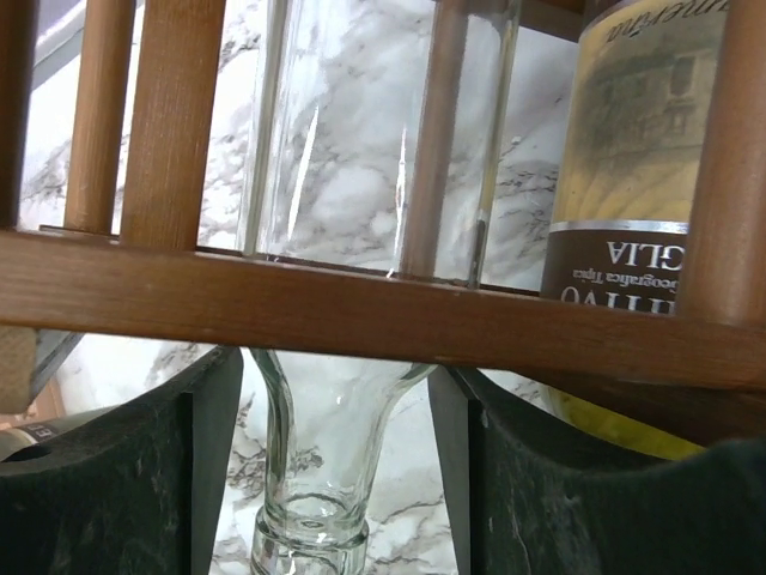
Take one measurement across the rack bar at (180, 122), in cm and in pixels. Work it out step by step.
Actual span: about 1.3 cm
Opposite edges: (133, 117), (210, 126)
Apparent span = sqrt((210 - 133)^2 + (126 - 117)^2) = 78 px
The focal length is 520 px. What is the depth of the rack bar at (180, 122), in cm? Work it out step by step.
Depth = focal length * actual span / apparent span = 520 * 1.3 / 78 = 8.7 cm
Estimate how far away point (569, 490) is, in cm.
5.4
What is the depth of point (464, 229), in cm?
12.7
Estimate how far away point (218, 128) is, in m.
0.329
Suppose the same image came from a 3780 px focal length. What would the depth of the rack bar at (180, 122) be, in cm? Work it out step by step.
Depth = focal length * actual span / apparent span = 3780 * 1.3 / 78 = 63.0 cm
